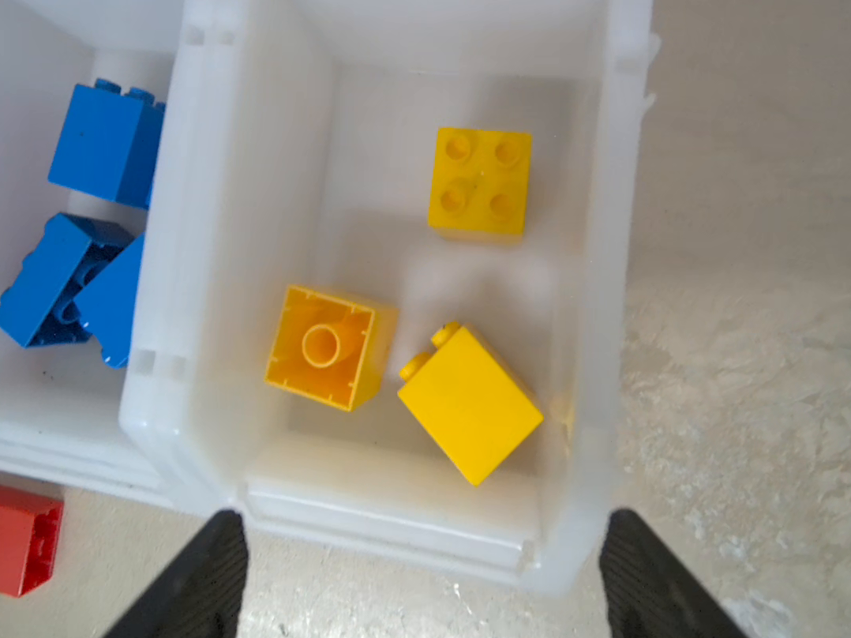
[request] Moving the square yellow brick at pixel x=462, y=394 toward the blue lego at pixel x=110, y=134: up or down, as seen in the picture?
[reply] up
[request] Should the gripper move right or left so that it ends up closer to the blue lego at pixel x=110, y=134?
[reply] left
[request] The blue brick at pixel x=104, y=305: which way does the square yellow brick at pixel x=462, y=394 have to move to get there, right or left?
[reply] left
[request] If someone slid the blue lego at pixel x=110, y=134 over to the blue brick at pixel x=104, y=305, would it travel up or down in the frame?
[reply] down
